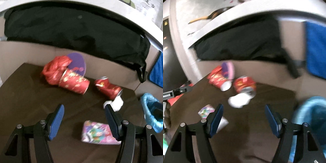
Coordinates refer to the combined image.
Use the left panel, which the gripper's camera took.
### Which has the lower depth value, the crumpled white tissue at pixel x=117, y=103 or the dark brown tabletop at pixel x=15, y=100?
The dark brown tabletop, I think.

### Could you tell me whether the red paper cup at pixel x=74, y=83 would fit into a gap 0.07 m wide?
Yes

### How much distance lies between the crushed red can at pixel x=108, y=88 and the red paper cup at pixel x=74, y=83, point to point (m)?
Straight line: 0.121 m.

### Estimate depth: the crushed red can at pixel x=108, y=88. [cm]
Maybe 29.1 cm.

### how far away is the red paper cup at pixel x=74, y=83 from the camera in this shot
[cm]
About 24.9 cm from the camera.

